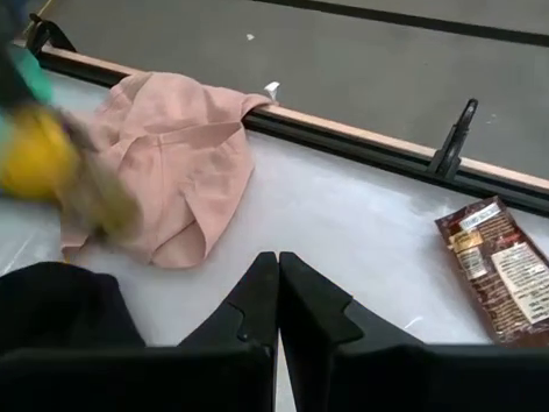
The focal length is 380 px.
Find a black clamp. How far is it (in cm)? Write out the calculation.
Pixel: (444, 162)
Opposite edges: (439, 176), (476, 101)
Size in the image = √((476 − 439)² + (176 − 101)²) = 84 px
Physical size ≈ 8.3 cm
Depth = focal length × physical size ÷ size in the image = 380 × 8.3 ÷ 84 = 37.5 cm
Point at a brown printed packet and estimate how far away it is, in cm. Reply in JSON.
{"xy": [533, 309], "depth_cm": 31.6}
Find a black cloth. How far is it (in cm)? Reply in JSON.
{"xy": [52, 306], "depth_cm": 34.3}
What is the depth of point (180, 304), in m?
0.38
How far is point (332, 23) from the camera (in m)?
1.78
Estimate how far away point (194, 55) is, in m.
1.85
